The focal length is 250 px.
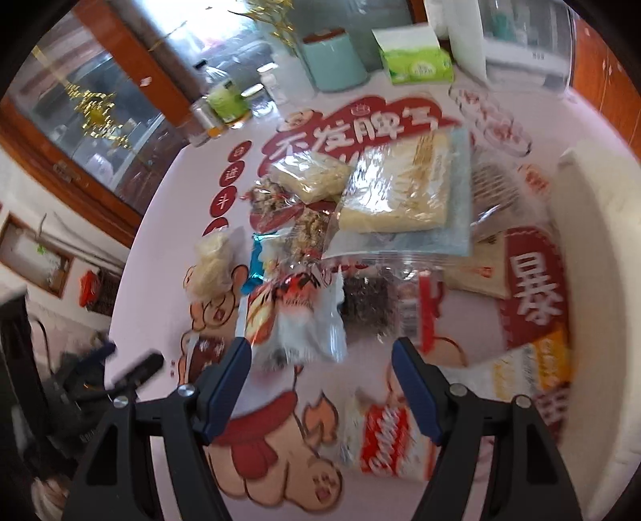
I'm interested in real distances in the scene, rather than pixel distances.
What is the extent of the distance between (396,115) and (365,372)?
35.3cm

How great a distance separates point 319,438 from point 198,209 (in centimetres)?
38.4

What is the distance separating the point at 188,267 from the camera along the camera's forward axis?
1.049 feet

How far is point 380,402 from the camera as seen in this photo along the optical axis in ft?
0.565

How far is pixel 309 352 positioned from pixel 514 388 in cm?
15.9

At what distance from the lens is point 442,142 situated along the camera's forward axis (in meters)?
0.162

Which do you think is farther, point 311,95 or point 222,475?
point 311,95

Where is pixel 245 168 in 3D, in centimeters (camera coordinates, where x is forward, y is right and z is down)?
(37.0, -12.6, -17.9)

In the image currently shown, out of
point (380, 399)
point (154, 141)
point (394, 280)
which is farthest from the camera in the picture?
point (154, 141)

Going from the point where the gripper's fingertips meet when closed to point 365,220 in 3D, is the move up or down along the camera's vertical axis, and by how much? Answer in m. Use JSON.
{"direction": "up", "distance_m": 0.079}

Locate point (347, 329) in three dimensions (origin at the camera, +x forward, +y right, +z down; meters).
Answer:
(0.207, 0.022, 0.046)

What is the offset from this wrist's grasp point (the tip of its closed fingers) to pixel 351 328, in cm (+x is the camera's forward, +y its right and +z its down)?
(7.7, 2.5, 0.8)

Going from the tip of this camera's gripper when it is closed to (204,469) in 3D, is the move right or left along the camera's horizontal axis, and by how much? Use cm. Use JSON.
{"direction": "left", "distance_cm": 3.3}

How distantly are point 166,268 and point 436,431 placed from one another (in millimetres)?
410

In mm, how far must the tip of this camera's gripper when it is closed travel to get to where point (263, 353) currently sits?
71

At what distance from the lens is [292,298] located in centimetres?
17.3

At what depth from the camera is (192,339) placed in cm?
26.1

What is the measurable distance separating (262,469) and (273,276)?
194mm

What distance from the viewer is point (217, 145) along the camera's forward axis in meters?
0.466

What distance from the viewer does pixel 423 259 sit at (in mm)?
149

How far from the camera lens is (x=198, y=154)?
49.2 cm

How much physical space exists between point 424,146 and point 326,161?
10.8 centimetres

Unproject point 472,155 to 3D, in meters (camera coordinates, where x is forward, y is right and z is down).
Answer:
(0.158, 0.126, -0.101)

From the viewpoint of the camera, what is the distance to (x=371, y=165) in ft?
0.655

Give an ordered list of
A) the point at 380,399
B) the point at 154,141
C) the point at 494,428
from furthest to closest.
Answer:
1. the point at 154,141
2. the point at 380,399
3. the point at 494,428

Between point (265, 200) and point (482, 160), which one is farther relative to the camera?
point (265, 200)

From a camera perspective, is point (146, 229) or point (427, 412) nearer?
point (427, 412)
